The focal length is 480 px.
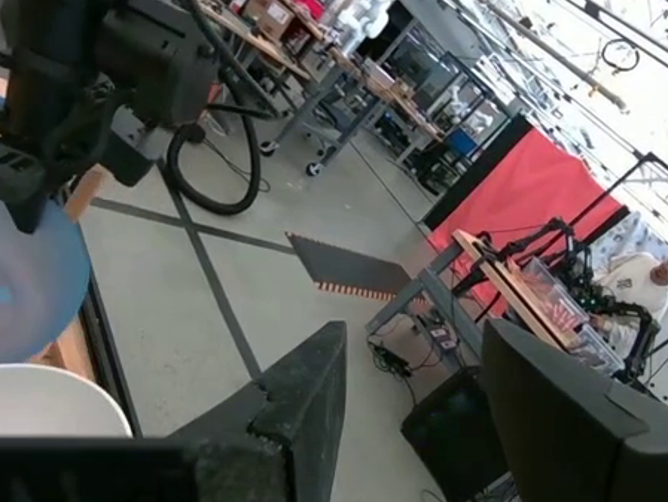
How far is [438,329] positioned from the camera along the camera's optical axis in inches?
111.25

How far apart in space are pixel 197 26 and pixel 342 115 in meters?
4.320

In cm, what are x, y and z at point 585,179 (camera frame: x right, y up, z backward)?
(236.6, 67.2, -436.0)

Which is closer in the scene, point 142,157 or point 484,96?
point 142,157

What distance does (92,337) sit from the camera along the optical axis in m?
0.520

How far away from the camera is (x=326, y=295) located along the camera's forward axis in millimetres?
2820

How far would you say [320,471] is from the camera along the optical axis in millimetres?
76

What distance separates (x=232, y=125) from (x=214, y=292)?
194.0cm

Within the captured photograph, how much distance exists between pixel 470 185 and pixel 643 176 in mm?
2313

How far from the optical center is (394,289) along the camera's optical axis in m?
3.570

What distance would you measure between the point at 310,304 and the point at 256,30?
201.5 centimetres

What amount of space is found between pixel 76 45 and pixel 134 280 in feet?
5.603

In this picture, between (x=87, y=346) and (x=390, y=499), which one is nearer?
(x=87, y=346)

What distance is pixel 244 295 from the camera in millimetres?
2292

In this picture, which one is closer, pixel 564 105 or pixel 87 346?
pixel 87 346

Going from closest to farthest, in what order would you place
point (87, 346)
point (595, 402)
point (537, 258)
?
point (595, 402)
point (87, 346)
point (537, 258)

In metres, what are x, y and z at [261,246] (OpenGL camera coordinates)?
(-0.406, 0.024, -2.742)

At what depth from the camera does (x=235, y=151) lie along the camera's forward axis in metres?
3.429

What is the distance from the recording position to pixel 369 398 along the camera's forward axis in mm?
2359

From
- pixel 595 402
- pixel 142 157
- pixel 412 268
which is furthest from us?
pixel 412 268

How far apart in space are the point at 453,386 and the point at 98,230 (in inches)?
66.02

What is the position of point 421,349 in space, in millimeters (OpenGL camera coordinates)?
(551, -614, -2968)

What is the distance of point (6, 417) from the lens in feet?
1.062
